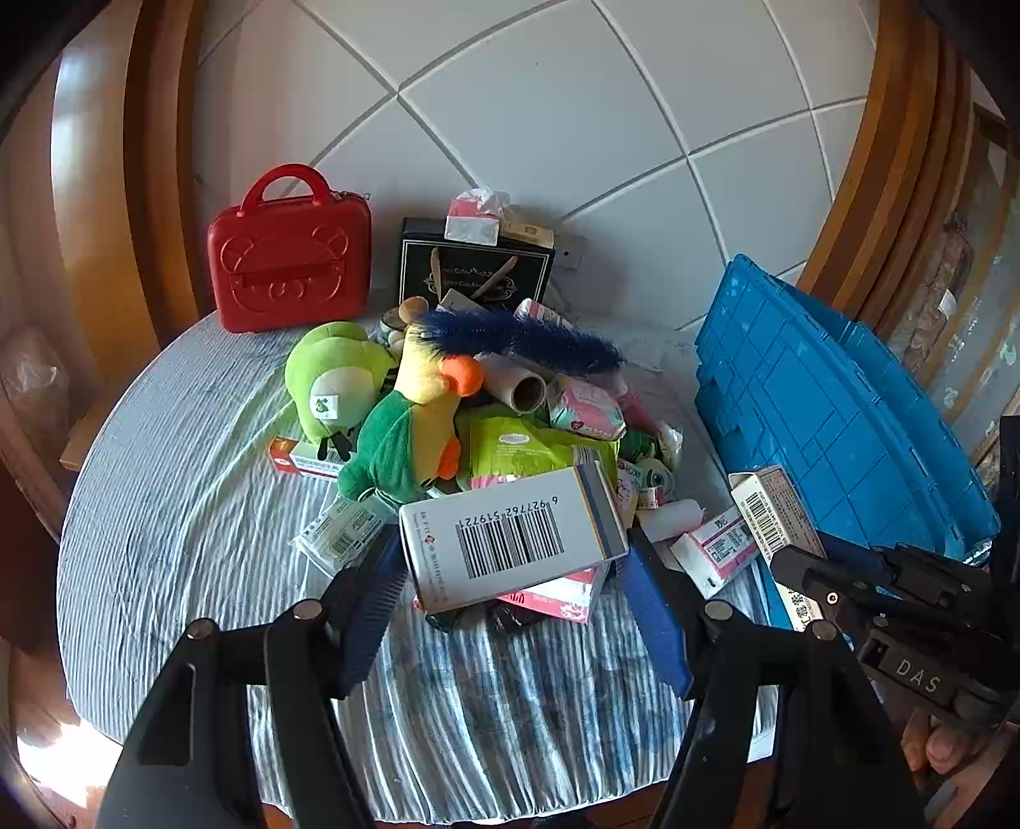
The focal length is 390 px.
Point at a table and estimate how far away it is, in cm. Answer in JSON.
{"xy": [179, 485], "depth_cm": 38.0}
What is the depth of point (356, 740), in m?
0.255
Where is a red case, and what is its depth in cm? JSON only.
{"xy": [291, 259], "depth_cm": 53.1}
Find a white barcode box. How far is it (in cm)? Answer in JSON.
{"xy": [510, 539], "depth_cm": 10.1}
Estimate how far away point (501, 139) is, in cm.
59.6
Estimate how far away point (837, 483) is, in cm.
30.8
